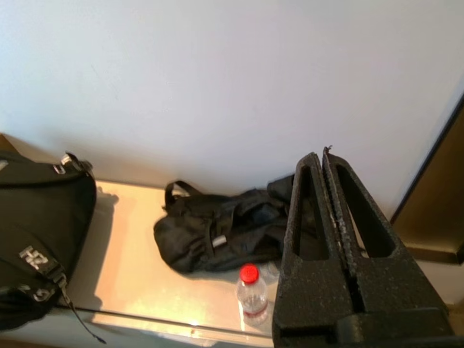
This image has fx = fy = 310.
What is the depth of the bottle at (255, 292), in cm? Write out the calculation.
Physical size ≈ 5.9 cm
Edge pixels: (237, 294), (267, 292)
Apparent size = √((267 − 237)² + (294 − 292)²) = 30 px
Depth = focal length × physical size / apparent size = 310 × 5.9 / 30 = 61.0 cm
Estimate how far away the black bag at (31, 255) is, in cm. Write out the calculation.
Physical size ≈ 35.7 cm
Edge pixels: (31, 161), (31, 320)
Apparent size = 320 − 161 = 159 px
Depth = focal length × physical size / apparent size = 310 × 35.7 / 159 = 69.6 cm
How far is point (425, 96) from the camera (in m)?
0.633
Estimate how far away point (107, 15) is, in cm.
57.6
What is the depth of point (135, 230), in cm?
87.1
